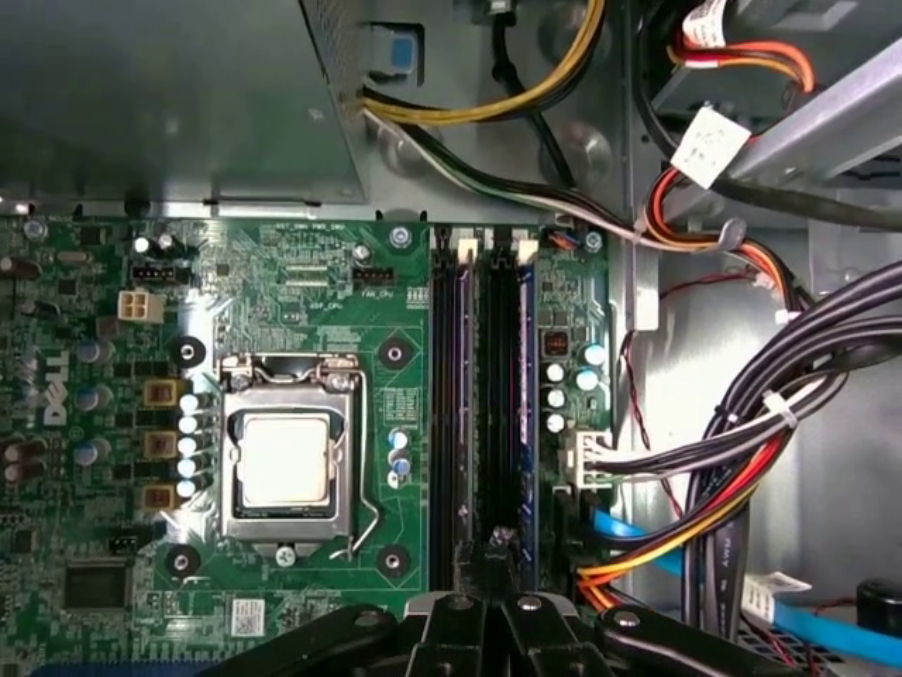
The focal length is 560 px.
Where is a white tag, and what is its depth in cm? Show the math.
Location: (715, 140)
Opposite edges: (686, 132), (729, 161)
Apparent span = sqrt((729 - 686)^2 + (161 - 132)^2) = 52 px
Physical span: about 1.3 cm
Distance = focal length * physical span / apparent span = 560 * 1.3 / 52 = 14.0 cm
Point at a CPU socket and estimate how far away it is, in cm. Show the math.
Location: (289, 402)
Opposite edges: (291, 354), (291, 543)
Apparent span = 543 - 354 = 189 px
Physical span: about 6.7 cm
Distance = focal length * physical span / apparent span = 560 * 6.7 / 189 = 19.9 cm
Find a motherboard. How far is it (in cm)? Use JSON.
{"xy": [261, 416], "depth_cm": 19.7}
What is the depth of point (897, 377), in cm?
23.7
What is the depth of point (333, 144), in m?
0.161
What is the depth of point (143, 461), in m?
0.199
